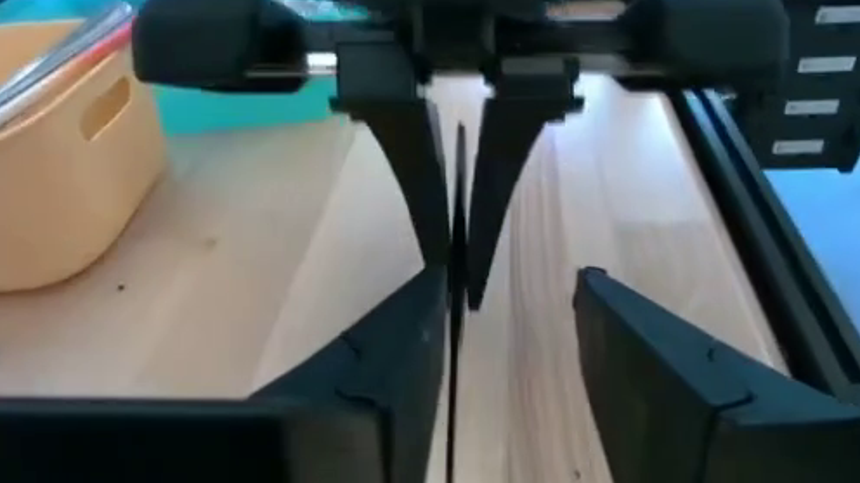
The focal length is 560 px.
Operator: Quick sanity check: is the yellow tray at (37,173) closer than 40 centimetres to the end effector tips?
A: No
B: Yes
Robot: B
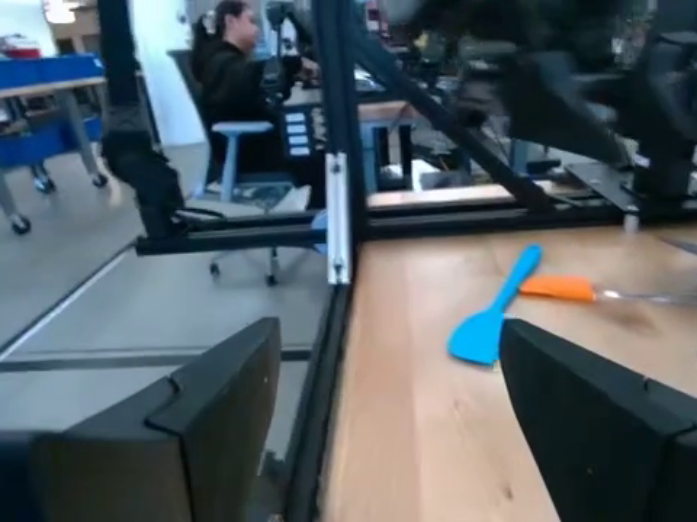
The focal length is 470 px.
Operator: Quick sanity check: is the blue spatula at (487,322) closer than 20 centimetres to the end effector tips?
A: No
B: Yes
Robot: A
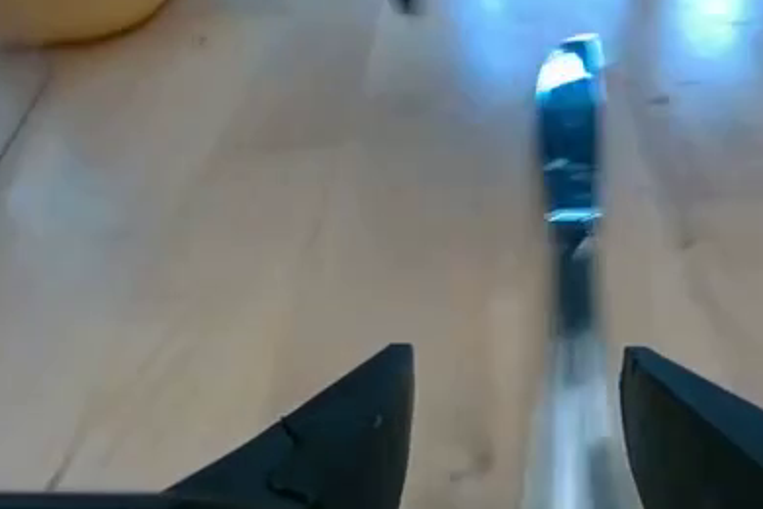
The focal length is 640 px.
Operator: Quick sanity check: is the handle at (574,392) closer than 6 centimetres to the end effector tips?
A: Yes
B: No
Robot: A
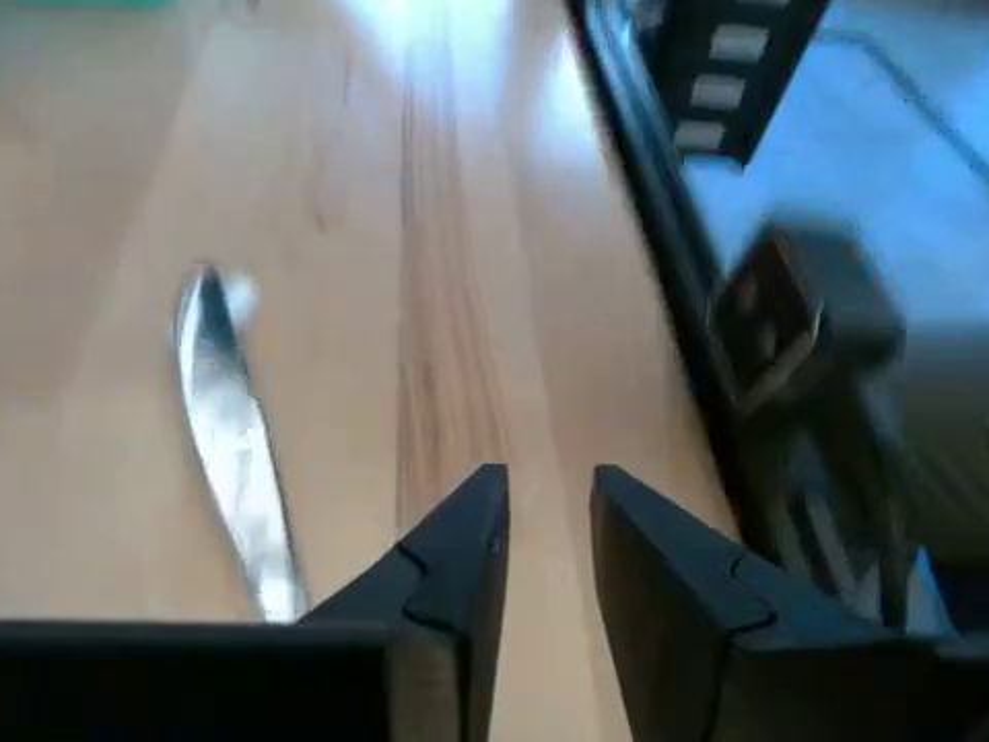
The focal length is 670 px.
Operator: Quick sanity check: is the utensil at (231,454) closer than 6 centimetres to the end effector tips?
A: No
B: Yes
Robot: A
